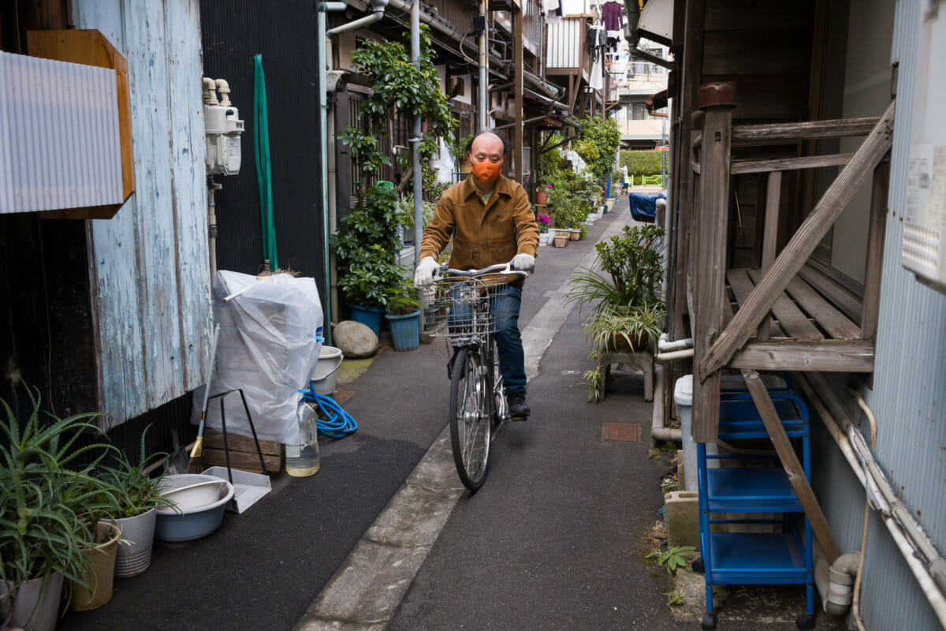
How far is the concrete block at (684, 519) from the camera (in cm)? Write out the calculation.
Edge pixels: (680, 490), (682, 546)
Real span ≈ 28.6 cm
Span in the image = √((682 − 680)² + (546 − 490)²) = 56 px
Focal length ≈ 830 px
Depth = focal length × real span ÷ span in the image = 830 × 28.6 ÷ 56 = 423.9 cm
